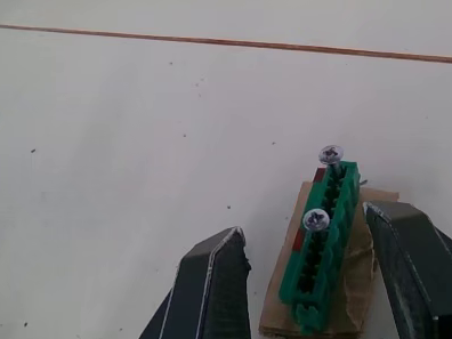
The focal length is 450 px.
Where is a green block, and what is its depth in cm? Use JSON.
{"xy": [311, 279], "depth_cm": 9.2}
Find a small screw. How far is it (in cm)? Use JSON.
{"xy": [315, 220], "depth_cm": 10.0}
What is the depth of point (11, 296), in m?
0.132
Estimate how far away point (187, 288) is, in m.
0.076
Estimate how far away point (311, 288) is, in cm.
9.2
